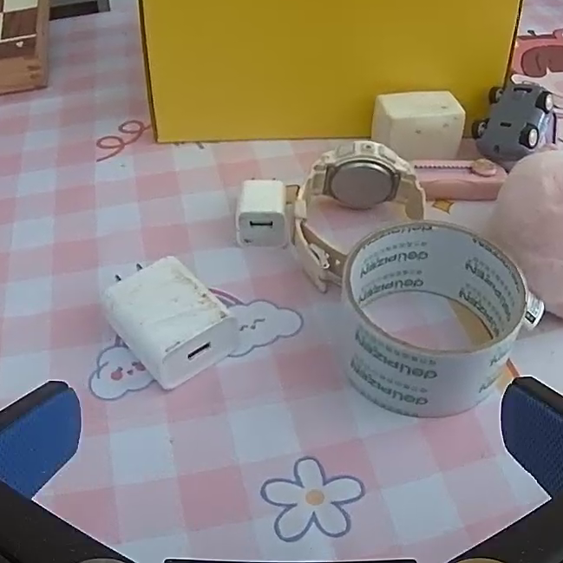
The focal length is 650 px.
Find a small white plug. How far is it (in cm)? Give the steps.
Location: (261, 215)
Edges: (264, 180), (264, 246)
Span in the image = 246 - 180 = 66 px
Physical span ≈ 3.7 cm
Depth = focal length * physical span / span in the image = 650 * 3.7 / 66 = 36.4 cm
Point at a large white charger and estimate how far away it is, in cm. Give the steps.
Location: (170, 319)
Edges: (133, 273), (208, 366)
Span in the image = sqrt((208 - 133)^2 + (366 - 273)^2) = 119 px
Physical span ≈ 5.6 cm
Depth = focal length * physical span / span in the image = 650 * 5.6 / 119 = 30.6 cm
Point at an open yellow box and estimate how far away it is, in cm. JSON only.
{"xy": [330, 55], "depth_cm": 39.7}
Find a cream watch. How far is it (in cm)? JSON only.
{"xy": [356, 185], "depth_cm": 36.4}
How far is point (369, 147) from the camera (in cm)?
34.9
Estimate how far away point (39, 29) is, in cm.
47.1
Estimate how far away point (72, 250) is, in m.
0.350
